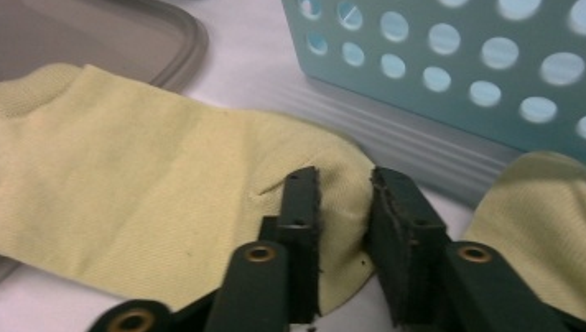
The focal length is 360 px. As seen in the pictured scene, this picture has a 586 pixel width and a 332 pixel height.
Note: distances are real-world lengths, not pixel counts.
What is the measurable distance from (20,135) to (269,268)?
0.399ft

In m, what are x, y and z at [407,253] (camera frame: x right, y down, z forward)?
(0.023, 0.017, 0.069)

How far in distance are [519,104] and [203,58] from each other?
0.440 feet

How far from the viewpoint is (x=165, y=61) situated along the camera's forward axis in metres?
0.18

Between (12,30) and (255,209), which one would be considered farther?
(12,30)

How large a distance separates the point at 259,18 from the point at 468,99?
11.6 centimetres

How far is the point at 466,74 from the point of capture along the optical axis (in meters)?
0.10

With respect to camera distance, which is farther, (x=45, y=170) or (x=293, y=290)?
(x=45, y=170)

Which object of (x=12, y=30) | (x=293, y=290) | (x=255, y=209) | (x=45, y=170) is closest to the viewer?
(x=293, y=290)

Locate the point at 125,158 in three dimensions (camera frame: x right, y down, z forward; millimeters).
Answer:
(-54, -2, 119)

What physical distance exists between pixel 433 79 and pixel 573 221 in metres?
0.06

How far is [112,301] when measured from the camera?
9.7cm

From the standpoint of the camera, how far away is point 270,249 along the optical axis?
6.8 cm

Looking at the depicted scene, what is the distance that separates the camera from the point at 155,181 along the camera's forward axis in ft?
0.37

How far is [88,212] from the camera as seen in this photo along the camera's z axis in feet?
0.35

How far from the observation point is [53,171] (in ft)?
0.38

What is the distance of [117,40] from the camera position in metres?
0.19

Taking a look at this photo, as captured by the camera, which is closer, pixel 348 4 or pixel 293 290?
pixel 293 290

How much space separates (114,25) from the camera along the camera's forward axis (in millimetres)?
201

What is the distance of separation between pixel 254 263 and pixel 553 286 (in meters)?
0.06

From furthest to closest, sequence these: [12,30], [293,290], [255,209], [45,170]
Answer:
[12,30]
[45,170]
[255,209]
[293,290]

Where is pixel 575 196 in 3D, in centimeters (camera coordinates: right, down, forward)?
(6.8, 0.7, 8.2)

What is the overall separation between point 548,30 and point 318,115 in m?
0.08
